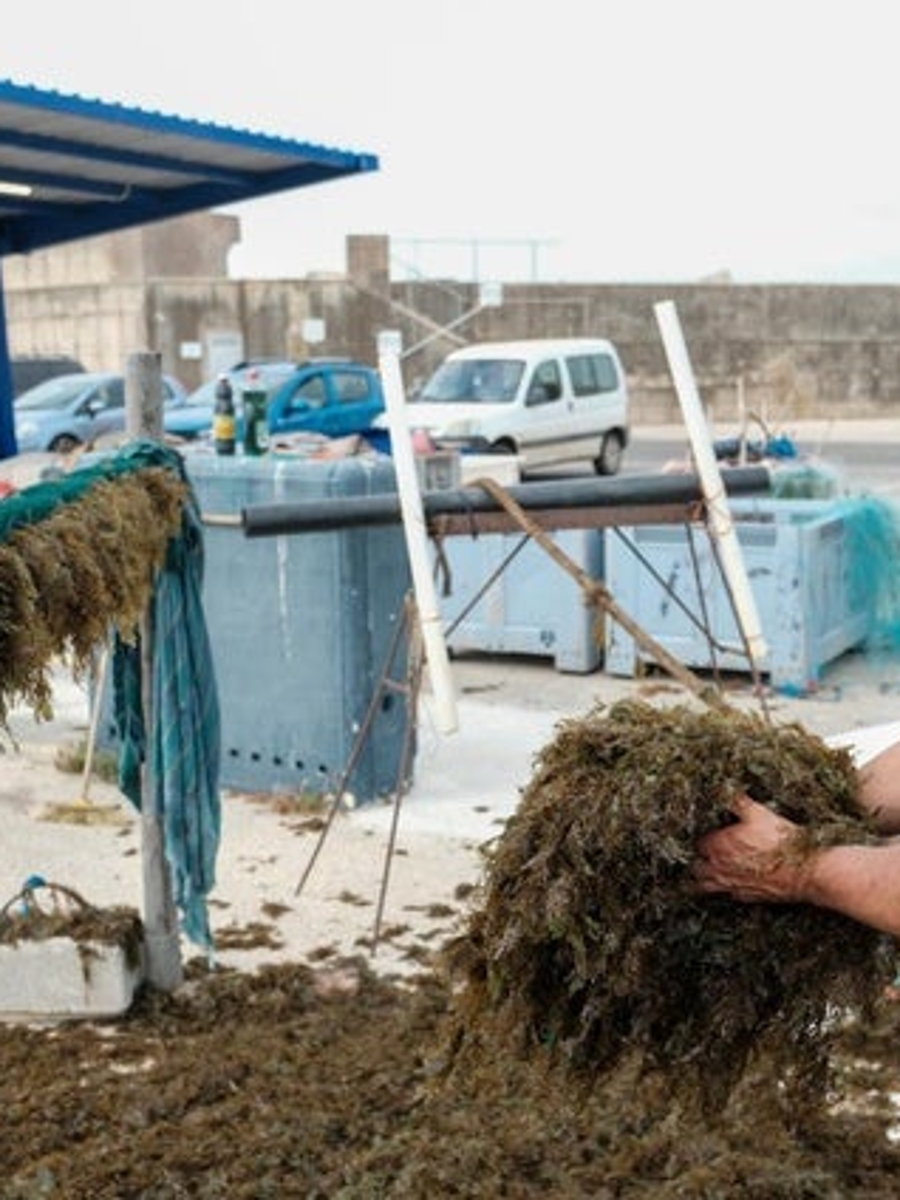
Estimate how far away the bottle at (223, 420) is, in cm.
666.4
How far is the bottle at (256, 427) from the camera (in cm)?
671.9
